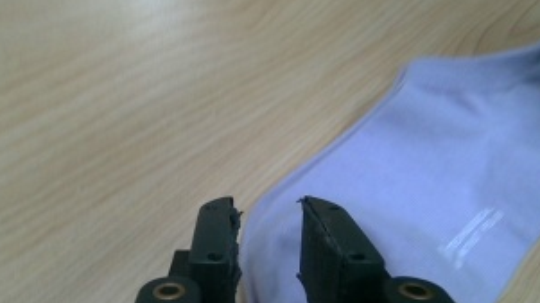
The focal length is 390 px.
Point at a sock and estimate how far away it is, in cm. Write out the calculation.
Location: (463, 164)
Edge pixels: (349, 130), (498, 295)
Apparent size = sqrt((498 - 349)^2 + (295 - 130)^2) = 222 px
Actual size ≈ 8.9 cm
Distance from the camera = focal length * actual size / apparent size = 390 * 8.9 / 222 = 15.6 cm
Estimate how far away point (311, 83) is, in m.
0.194
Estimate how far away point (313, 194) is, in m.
0.163
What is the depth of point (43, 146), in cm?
16.6
